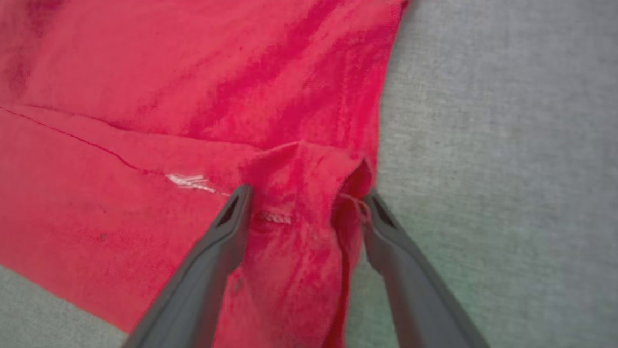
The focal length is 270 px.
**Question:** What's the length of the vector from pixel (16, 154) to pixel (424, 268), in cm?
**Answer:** Going straight from pixel (16, 154) to pixel (424, 268) covers 21.4cm.

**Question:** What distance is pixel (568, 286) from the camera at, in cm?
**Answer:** The camera is separated from pixel (568, 286) by 8.8cm.

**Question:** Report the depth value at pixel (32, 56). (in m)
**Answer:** From where the picture was taken, pixel (32, 56) is about 0.156m away.

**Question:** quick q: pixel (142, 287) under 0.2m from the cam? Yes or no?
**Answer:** yes

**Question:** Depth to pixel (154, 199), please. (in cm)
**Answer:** Pixel (154, 199) lies at roughly 11.8cm from the camera.

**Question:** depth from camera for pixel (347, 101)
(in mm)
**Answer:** Pixel (347, 101) appears at a camera distance of 114mm.

